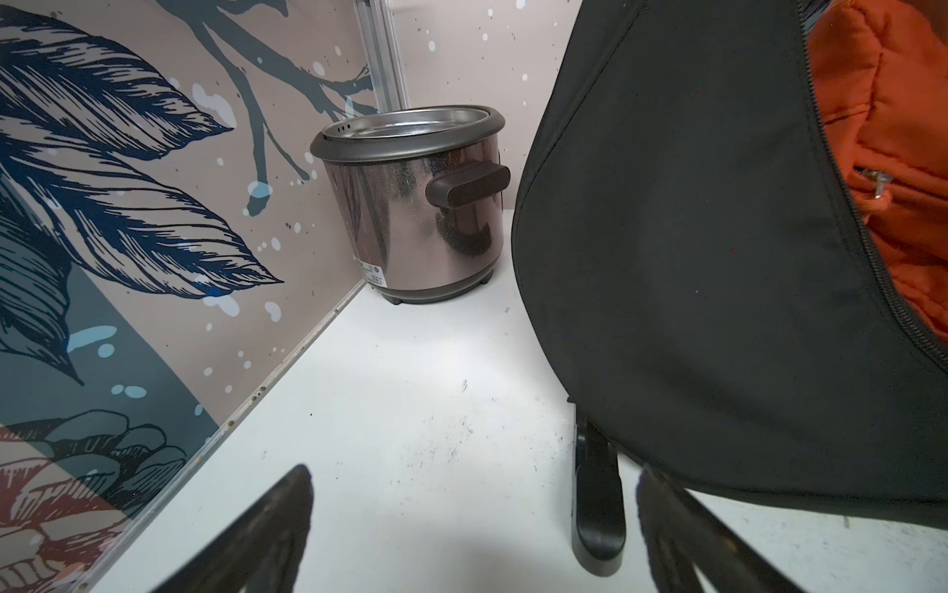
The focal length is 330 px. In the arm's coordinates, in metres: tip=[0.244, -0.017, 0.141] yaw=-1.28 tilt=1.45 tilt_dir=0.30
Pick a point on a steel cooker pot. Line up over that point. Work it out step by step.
Steel cooker pot: pixel (419, 176)
Going straight down, the gripper lands: below the image
Error right in the image ≈ -0.045 m
Error up in the image ≈ 0.248 m
Image right, in the arm's axes = (cos(yaw), sin(yaw)) = (cos(-1.28), sin(-1.28)) = (0.287, -0.958)
Image up, in the arm's axes = (-sin(yaw), cos(yaw)) = (0.958, 0.287)
Move = error right × image right + error up × image up = -0.045 × (0.287, -0.958) + 0.248 × (0.958, 0.287) = (0.225, 0.114) m
New position = tip + move = (0.244, -0.017) + (0.225, 0.114) = (0.469, 0.097) m
Length of the move = √(0.225² + 0.114²) = 0.252 m
Lined up already (within 0.02 m)? 0.252 ≥ 0.02, so no
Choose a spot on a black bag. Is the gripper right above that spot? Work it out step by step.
Black bag: pixel (735, 342)
Going straight down, the gripper lands: below the image
Error right in the image ≈ 0.135 m
Error up in the image ≈ 0.079 m
Image right, in the arm's axes = (cos(yaw), sin(yaw)) = (cos(-1.28), sin(-1.28)) = (0.287, -0.958)
Image up, in the arm's axes = (-sin(yaw), cos(yaw)) = (0.958, 0.287)
Move = error right × image right + error up × image up = 0.135 × (0.287, -0.958) + 0.079 × (0.958, 0.287) = (0.114, -0.107) m
New position = tip + move = (0.244, -0.017) + (0.114, -0.107) = (0.358, -0.124) m
Length of the move = √(0.114² + (-0.107)²) = 0.156 m
Lined up (within 0.02 m)? 0.156 ≥ 0.02, so no
